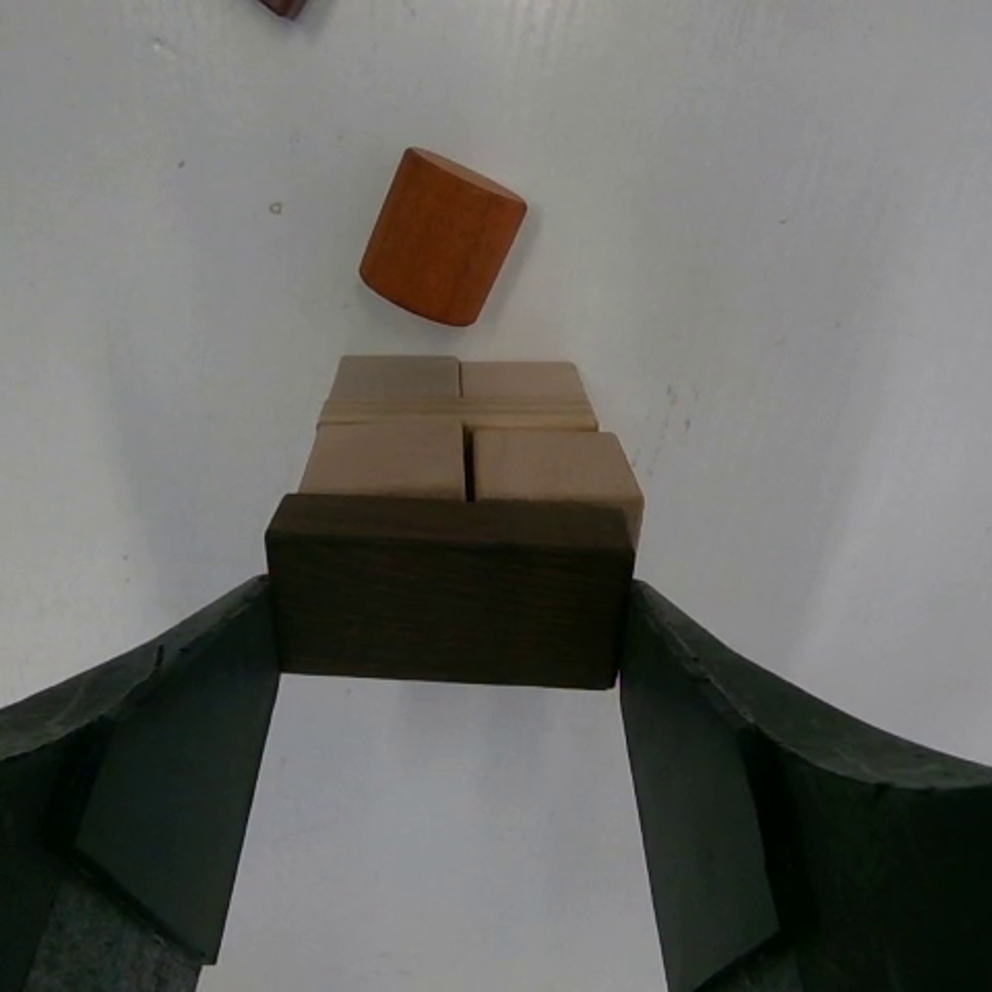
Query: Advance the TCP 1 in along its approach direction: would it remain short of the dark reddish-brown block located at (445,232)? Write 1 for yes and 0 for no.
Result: 1
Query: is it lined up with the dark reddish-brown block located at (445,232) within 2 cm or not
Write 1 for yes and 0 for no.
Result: 0
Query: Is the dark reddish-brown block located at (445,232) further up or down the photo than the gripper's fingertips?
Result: up
